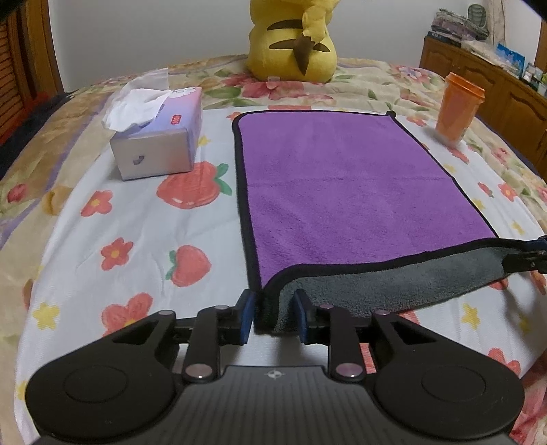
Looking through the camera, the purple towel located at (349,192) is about 25.1cm away.
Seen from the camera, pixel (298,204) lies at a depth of 23.3cm.
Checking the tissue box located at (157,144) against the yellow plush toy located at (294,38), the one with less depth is the tissue box.
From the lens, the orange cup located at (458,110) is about 31.5cm away.
